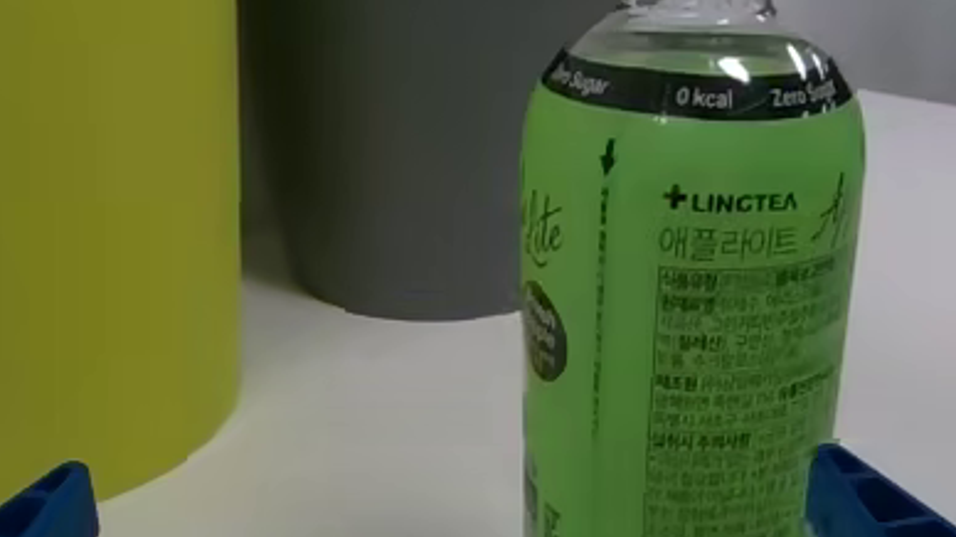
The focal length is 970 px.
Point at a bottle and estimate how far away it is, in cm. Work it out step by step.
Location: (696, 363)
Opposite edges: (523, 323), (846, 323)
Span in pixels = 846 - 523 = 323 px
Real span ~ 6.0 cm
Depth = focal length * real span / span in pixels = 970 * 6.0 / 323 = 18.0 cm
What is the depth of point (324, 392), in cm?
38.4
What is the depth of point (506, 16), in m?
0.381
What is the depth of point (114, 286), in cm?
29.7
